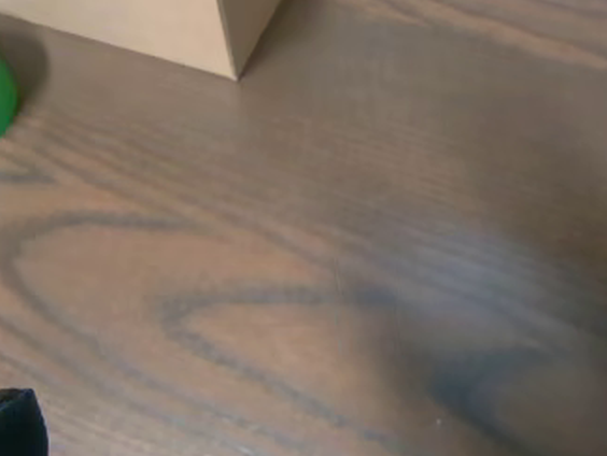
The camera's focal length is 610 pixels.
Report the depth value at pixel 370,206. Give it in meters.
0.32 meters

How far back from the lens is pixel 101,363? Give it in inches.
11 inches

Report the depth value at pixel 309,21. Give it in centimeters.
38 centimeters

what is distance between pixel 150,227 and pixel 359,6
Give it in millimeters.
195 millimeters

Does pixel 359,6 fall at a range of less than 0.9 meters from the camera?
yes

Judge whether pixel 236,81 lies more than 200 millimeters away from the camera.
yes

